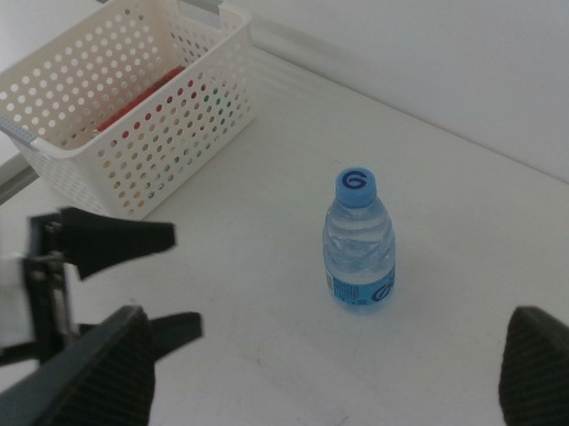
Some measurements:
With 20 centimetres more along my pointing direction, would I still be short of the bottle? True or false?
true
How much do the fingers need to go left or right to get in line with the bottle?
4.4 centimetres right
